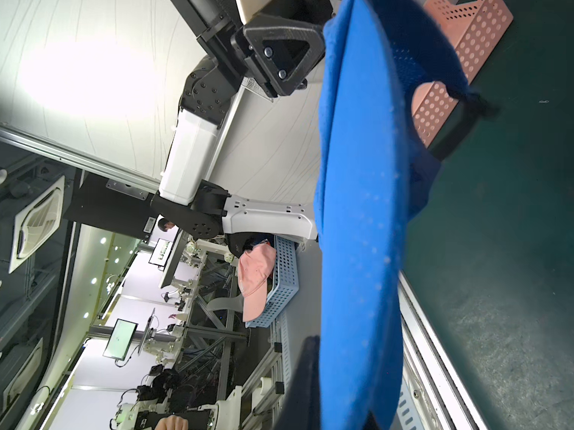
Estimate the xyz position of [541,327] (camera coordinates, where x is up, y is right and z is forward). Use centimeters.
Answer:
(-12.3, 29.7, 26.3)

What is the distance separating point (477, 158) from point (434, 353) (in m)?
0.312

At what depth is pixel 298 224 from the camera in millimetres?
528

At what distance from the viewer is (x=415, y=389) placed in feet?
1.239

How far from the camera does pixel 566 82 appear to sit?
1.014ft

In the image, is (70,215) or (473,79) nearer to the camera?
(473,79)

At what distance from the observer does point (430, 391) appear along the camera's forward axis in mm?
68

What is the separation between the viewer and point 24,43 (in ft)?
1.996

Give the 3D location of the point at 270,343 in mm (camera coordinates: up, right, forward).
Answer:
(-413, -48, 910)

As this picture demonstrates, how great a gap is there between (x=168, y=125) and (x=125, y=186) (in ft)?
0.937

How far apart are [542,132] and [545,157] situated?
1.57 inches

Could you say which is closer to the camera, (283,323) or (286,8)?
(286,8)

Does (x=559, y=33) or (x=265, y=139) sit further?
(x=265, y=139)

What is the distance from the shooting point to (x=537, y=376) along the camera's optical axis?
0.834 feet

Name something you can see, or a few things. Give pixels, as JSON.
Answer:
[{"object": "blue cap", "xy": [358, 223]}]

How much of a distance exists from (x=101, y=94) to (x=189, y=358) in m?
3.178

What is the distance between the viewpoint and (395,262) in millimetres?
51

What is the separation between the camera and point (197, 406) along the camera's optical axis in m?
0.086
